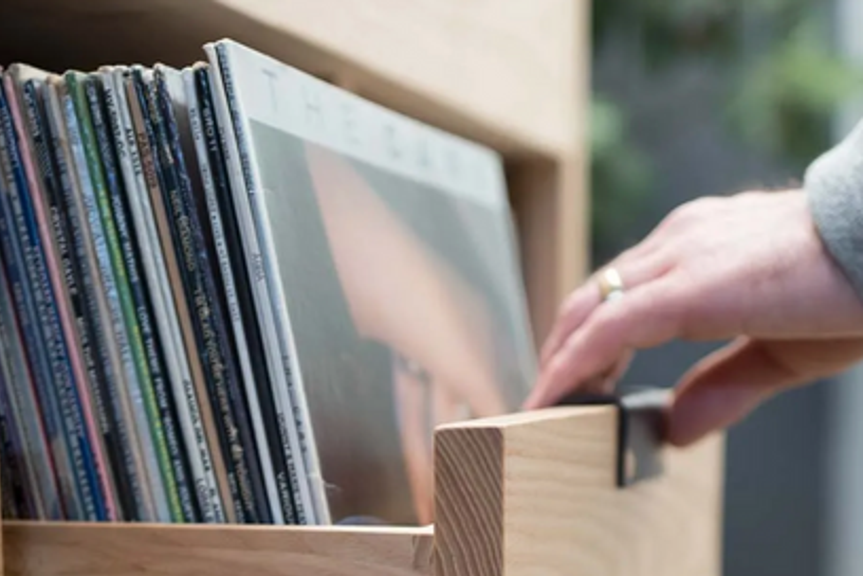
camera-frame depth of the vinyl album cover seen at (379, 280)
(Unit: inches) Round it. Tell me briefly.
Maybe 41 in.
